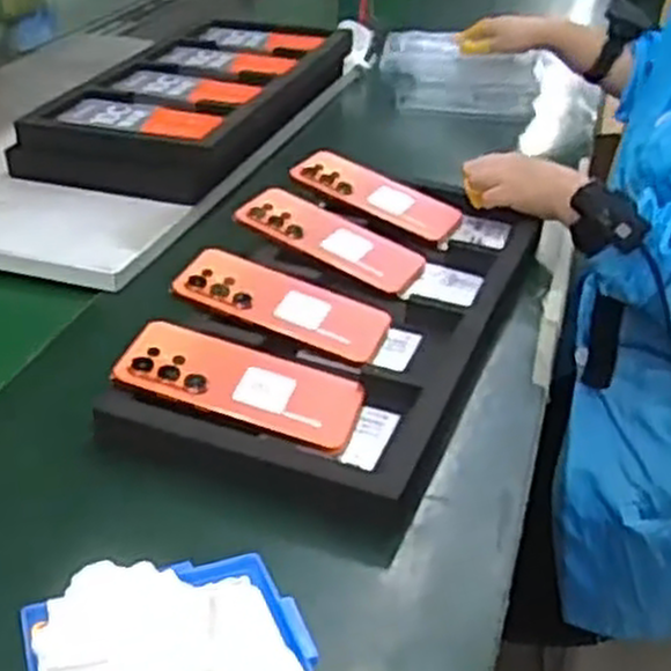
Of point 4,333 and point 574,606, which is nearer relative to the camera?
point 4,333

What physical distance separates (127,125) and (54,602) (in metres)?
0.627

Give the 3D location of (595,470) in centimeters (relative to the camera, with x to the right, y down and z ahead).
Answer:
(26.4, 13.7, 94.3)

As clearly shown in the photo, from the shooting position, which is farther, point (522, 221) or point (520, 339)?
point (522, 221)

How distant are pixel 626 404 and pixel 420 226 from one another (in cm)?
27.8

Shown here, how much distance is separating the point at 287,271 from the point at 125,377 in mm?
202

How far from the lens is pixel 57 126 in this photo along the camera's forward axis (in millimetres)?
899

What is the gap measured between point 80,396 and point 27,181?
0.386 meters

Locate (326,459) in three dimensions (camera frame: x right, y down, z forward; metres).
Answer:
(-0.006, 0.082, 0.607)

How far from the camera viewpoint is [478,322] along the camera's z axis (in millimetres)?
725

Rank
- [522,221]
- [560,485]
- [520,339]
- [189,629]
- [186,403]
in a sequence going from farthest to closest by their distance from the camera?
[560,485] → [522,221] → [520,339] → [186,403] → [189,629]

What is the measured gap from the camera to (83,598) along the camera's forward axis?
1.350 feet

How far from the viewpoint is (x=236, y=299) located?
727mm

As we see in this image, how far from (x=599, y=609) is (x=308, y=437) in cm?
54.6

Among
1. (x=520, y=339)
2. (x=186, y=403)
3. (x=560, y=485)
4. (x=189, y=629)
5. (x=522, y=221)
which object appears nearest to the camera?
(x=189, y=629)

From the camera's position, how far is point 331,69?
117.0 cm

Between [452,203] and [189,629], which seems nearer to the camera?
[189,629]

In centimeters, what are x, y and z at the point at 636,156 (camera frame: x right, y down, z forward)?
(29.2, -17.3, 91.3)

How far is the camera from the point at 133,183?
912 millimetres

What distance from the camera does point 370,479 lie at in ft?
1.913

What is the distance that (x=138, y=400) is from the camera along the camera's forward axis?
0.626m

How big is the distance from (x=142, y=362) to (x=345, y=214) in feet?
1.020

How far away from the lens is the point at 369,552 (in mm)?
589
